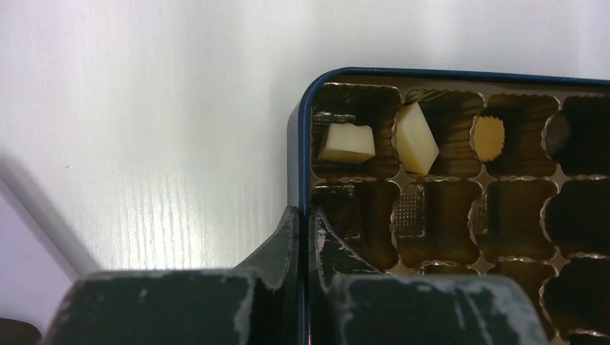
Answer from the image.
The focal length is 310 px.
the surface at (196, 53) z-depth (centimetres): 17.1
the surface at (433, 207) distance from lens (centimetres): 18.8
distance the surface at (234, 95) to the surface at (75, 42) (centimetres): 8.5
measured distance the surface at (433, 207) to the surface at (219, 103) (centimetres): 14.0
